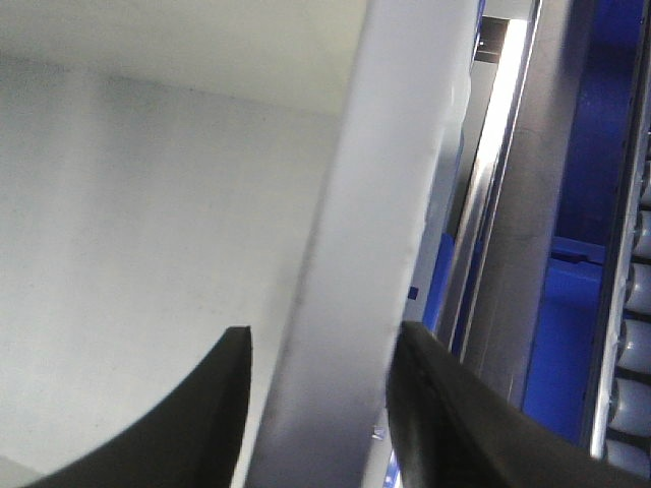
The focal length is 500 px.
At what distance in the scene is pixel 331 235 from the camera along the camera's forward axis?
0.09m

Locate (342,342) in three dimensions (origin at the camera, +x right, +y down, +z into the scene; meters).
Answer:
(0.003, 0.020, 0.087)

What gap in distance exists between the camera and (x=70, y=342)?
332 millimetres

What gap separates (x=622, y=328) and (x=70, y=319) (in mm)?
355

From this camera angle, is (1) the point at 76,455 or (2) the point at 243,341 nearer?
(2) the point at 243,341

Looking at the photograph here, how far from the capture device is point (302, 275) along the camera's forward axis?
8.9 centimetres

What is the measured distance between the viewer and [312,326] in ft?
0.28

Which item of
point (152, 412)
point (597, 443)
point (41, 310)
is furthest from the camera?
point (41, 310)

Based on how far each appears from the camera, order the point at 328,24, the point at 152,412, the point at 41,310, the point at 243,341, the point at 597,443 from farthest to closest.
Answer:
1. the point at 41,310
2. the point at 597,443
3. the point at 328,24
4. the point at 243,341
5. the point at 152,412

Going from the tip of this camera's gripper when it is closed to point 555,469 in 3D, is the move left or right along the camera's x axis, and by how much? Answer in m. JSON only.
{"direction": "right", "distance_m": 0.030}

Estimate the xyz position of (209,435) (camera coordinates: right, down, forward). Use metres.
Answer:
(-0.017, 0.030, 0.072)

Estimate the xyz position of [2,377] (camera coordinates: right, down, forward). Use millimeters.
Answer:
(-217, 101, 340)

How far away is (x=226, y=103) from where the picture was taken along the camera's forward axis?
12.97 inches

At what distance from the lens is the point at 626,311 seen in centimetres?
32.4

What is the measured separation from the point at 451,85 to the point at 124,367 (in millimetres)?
299

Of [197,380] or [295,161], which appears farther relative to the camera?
[295,161]

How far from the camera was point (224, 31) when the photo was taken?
21.9 centimetres

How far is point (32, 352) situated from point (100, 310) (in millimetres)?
56

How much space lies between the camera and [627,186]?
353 millimetres

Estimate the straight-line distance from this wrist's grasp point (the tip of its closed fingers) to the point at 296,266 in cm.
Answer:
18.7

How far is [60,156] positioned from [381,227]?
13.01 inches

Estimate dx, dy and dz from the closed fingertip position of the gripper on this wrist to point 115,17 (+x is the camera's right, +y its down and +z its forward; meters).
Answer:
(-0.097, -0.127, 0.113)

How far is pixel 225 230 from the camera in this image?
321mm

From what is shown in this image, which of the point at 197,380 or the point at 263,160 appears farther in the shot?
the point at 263,160

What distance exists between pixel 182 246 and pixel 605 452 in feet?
0.93

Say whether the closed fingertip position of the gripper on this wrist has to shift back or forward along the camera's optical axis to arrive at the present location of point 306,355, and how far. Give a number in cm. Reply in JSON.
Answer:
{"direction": "back", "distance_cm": 3.5}

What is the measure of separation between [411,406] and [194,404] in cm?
4.8
